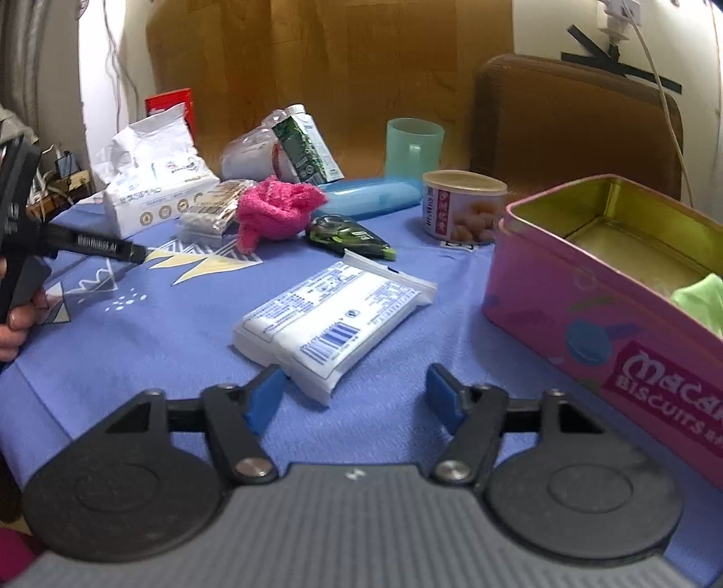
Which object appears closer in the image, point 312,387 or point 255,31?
point 312,387

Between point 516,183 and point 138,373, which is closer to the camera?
point 138,373

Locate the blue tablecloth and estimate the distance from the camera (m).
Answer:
(149, 334), 0.190 m

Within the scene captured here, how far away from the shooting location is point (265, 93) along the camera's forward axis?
542mm

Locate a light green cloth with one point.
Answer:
[702, 300]

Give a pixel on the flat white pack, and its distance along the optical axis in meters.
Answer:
(332, 316), 0.179 meters

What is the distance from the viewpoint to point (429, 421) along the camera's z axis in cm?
13.9

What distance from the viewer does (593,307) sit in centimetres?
13.2

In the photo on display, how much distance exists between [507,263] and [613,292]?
6.6 centimetres

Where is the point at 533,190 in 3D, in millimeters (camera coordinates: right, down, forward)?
(264, -144, 425)

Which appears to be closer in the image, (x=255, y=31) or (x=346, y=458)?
(x=346, y=458)

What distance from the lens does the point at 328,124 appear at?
538mm

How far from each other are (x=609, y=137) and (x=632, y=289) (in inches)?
15.90

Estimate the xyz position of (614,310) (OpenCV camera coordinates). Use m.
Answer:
(0.121, 0.009, 0.121)

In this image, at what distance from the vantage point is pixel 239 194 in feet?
1.054

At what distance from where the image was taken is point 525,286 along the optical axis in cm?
16.7

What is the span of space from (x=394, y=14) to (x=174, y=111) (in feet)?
1.183

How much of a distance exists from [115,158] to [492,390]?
443mm

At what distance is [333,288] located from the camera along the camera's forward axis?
0.663ft

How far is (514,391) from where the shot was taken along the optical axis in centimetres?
15.0
